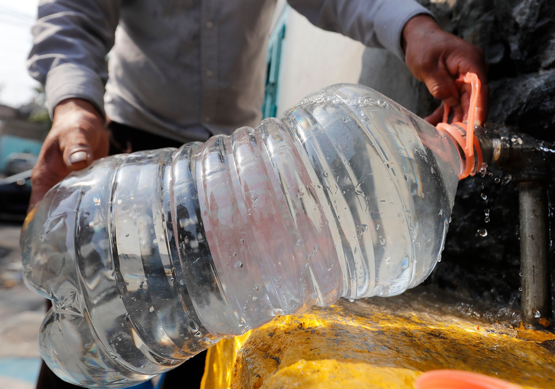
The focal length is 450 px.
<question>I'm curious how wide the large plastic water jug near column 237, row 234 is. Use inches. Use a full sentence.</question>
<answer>To fit around the large plastic water jug near column 237, row 234, the fingers should spread 5.6in.</answer>
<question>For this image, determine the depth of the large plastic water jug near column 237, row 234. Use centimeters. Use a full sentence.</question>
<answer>The depth of the large plastic water jug near column 237, row 234 is 33.4cm.</answer>
